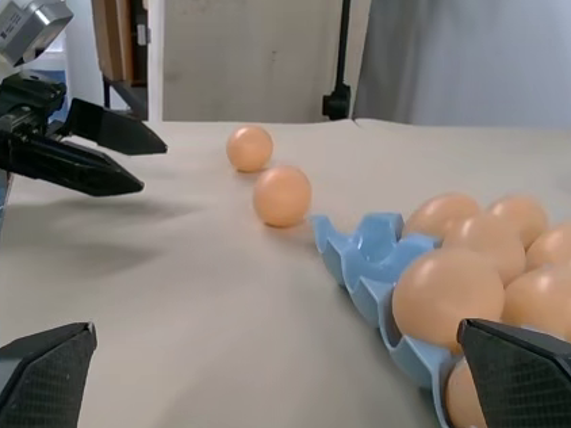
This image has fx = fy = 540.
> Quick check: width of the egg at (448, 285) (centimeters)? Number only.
4.0
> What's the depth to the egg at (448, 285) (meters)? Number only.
0.204
